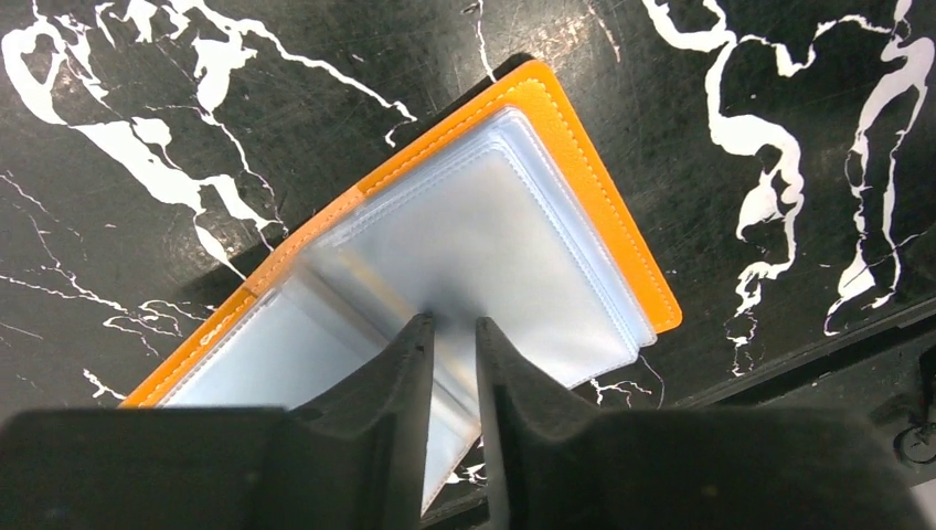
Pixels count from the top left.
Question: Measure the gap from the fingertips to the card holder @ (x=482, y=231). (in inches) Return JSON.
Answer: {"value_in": 1.4}

